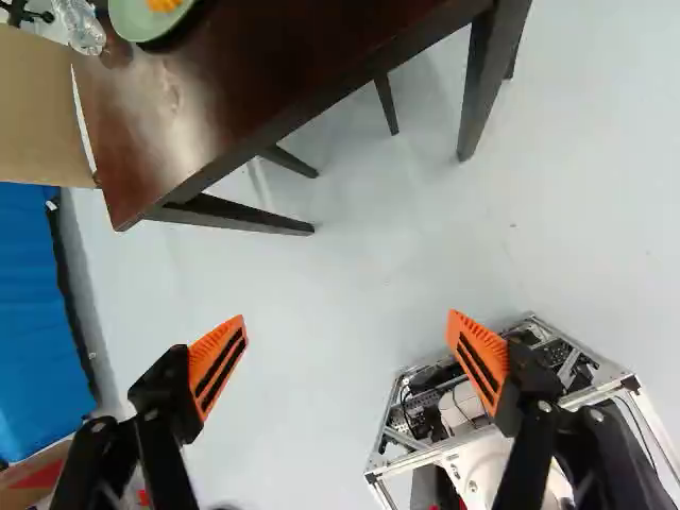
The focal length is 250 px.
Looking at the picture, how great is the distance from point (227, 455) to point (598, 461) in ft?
5.848

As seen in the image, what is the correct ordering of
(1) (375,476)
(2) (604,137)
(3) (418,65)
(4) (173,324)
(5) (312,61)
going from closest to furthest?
(5) (312,61) < (1) (375,476) < (2) (604,137) < (3) (418,65) < (4) (173,324)

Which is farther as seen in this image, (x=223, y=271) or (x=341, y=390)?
(x=223, y=271)

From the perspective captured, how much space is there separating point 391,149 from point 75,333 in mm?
2349

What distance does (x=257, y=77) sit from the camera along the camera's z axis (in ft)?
1.183

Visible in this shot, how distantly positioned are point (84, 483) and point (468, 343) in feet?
0.579

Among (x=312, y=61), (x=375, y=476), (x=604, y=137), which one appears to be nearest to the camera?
(x=312, y=61)

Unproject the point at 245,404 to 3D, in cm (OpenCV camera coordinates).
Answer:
(-53.1, 72.2, 130.7)

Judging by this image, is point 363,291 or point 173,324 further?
point 173,324

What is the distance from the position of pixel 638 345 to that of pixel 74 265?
9.799 feet

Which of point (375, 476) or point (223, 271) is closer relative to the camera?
point (375, 476)

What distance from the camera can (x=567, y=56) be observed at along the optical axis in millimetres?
796

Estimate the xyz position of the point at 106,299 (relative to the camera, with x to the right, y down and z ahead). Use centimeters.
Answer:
(-156.4, 22.4, 161.9)

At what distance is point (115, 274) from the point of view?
1573 millimetres

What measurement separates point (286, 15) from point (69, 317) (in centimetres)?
238.6

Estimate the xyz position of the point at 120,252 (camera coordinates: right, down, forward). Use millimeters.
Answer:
(-1399, -75, 1542)

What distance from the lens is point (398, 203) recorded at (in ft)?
3.291

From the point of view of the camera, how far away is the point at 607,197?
0.803 m

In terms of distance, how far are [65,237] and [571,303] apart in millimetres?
2888

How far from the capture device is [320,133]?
3.547 feet

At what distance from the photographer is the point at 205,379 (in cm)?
13.0

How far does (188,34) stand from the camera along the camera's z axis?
39.8 centimetres

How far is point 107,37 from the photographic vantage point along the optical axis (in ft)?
1.516
